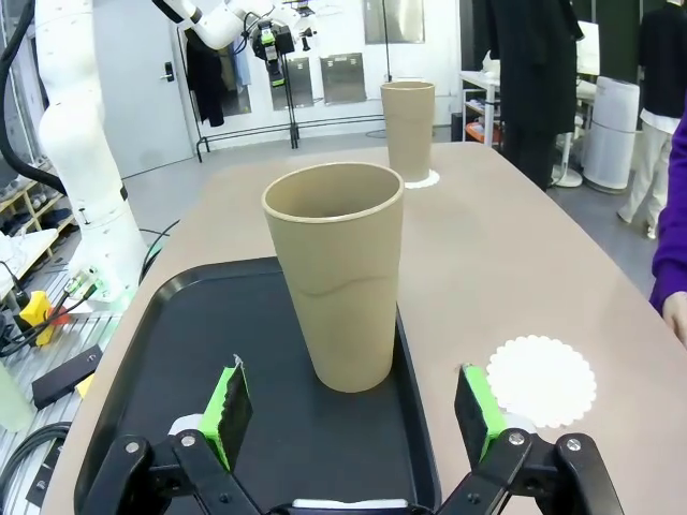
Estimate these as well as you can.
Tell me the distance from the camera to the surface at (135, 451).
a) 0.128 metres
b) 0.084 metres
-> b)
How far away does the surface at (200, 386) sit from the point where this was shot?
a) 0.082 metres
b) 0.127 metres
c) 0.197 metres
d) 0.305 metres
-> d)
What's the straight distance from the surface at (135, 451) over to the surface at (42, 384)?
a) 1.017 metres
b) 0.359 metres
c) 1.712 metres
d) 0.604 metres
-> d)
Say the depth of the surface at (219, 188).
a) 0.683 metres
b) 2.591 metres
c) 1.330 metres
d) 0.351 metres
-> a)
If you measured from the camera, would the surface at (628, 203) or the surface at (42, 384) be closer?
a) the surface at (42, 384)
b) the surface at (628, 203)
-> a)
